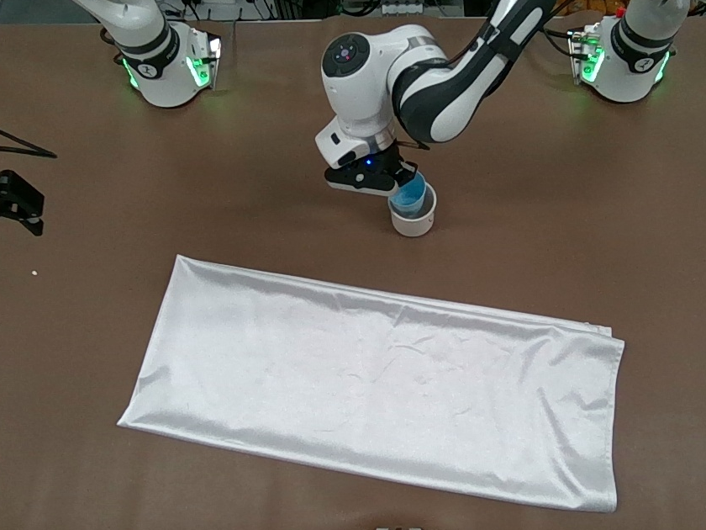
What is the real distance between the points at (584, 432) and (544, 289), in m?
0.279
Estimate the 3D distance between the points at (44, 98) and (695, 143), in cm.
148.1
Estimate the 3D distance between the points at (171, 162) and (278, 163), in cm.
24.0
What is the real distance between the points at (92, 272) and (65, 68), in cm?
54.3
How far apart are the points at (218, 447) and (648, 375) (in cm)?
80.8
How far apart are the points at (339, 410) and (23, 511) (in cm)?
58.2
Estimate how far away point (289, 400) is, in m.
1.039
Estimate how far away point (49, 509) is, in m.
0.987
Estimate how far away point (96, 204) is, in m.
1.192
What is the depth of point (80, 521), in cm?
97.9
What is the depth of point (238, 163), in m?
1.225
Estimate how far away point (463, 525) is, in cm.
95.7
